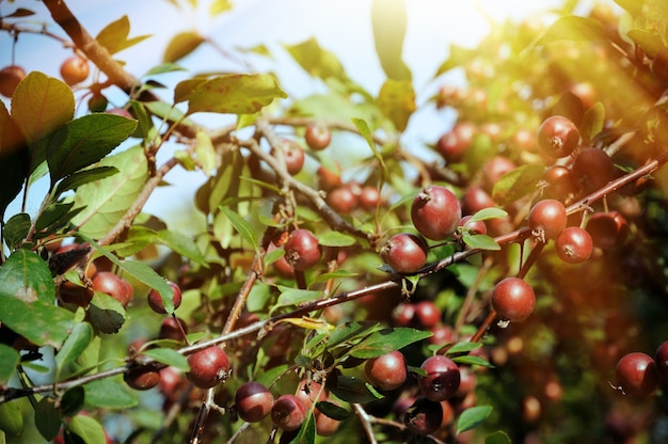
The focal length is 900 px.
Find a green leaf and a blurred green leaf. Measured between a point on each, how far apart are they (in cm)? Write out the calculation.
Green leaf: at (41, 111), depth ≈ 38.5 cm
Blurred green leaf: at (235, 94), depth ≈ 45.4 cm
Gap in the image plane ≈ 7.7 cm
Depth gap = 45.4 − 38.5 = 6.9 cm
Distance = √(gap in the image plane² + depth gap²) = √(7.7² + 6.9²) = 10.3 cm
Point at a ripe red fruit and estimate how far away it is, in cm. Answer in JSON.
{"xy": [435, 212], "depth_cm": 38.8}
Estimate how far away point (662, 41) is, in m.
0.424
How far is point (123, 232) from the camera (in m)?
0.451
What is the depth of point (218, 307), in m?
0.537
